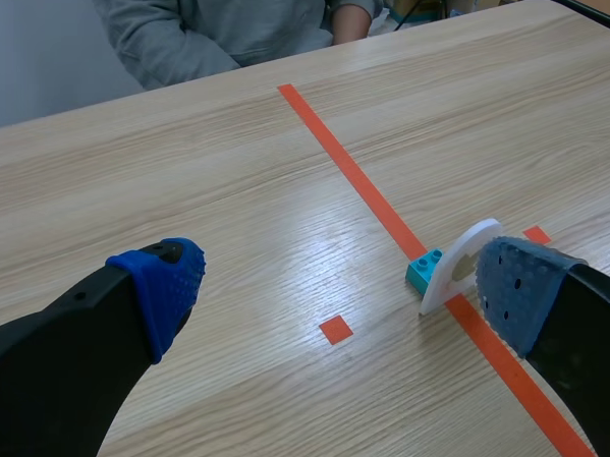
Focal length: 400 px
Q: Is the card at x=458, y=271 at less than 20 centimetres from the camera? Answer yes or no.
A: no
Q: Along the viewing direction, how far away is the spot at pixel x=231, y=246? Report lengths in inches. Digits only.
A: 14.3
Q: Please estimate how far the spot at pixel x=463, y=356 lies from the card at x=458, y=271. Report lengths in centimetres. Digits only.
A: 6.6
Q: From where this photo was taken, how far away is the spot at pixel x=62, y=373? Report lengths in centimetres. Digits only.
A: 7.2
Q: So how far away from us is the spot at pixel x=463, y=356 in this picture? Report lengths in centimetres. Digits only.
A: 29.8
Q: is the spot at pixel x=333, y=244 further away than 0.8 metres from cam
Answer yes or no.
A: no
